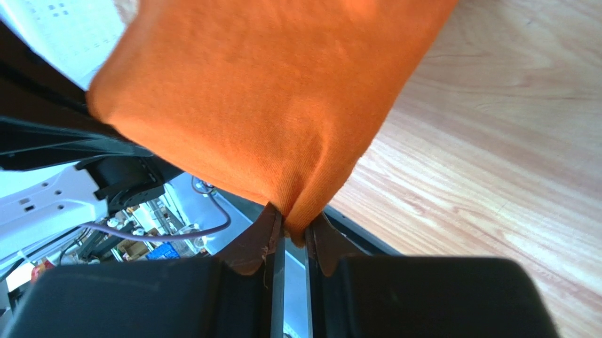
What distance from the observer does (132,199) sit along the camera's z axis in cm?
40.7

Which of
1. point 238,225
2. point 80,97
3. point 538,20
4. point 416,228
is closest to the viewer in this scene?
point 538,20

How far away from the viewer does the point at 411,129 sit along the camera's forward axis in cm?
17.4

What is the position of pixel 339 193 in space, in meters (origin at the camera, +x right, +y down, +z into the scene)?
(0.036, 0.022, 0.262)

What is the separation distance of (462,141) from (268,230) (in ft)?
0.376

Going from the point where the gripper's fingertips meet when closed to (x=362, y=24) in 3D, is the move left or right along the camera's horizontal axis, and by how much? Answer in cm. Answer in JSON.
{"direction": "right", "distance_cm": 2.8}

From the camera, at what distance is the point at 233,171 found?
5.71 inches

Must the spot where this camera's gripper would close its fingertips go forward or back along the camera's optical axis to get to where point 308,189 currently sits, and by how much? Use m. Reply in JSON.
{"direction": "back", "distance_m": 0.031}

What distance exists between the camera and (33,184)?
34.4 centimetres

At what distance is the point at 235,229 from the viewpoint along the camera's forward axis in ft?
1.775

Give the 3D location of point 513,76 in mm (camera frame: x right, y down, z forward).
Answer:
(89, -38, 124)

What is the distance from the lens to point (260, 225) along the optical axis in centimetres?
10.5

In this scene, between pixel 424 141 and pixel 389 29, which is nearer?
pixel 389 29

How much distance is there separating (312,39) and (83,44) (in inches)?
15.06

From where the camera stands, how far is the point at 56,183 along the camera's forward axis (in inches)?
14.03

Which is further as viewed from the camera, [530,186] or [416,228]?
[416,228]

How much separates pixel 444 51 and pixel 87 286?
0.505ft

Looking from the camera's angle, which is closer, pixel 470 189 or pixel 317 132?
pixel 317 132

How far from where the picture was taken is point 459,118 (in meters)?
0.150

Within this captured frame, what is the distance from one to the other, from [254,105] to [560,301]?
0.629 feet

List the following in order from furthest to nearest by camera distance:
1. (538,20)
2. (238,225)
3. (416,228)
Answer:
(238,225)
(416,228)
(538,20)

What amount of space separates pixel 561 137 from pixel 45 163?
10.60 inches

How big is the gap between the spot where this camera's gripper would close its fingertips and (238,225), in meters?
0.388

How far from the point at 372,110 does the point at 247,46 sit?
0.068 meters

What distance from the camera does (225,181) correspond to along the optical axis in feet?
0.512

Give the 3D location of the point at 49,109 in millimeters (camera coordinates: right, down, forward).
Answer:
(-124, -29, 150)

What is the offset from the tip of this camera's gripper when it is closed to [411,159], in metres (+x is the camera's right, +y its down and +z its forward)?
(0.071, -0.022, 0.036)
